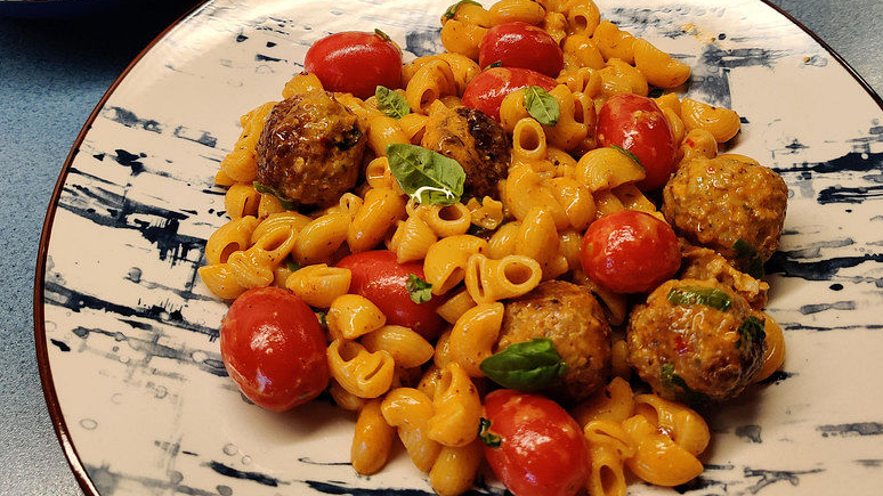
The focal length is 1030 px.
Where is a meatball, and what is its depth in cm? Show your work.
Position in the image: (695, 341)
Opposite edges: (628, 326), (762, 356)
Apparent size = √((762 − 628)² + (356 − 326)²) = 137 px
Actual size ≈ 3.6 cm
Depth = focal length × actual size / apparent size = 1030 × 3.6 / 137 = 27.1 cm
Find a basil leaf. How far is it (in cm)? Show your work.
Position in the image: (525, 365)
Opposite edges: (481, 370), (564, 362)
Apparent size = √((564 − 481)² + (370 − 362)²) = 83 px
Actual size ≈ 2.1 cm
Depth = focal length × actual size / apparent size = 1030 × 2.1 / 83 = 26.1 cm
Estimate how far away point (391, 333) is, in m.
0.28
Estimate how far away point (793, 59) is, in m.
0.35
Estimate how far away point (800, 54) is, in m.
0.35
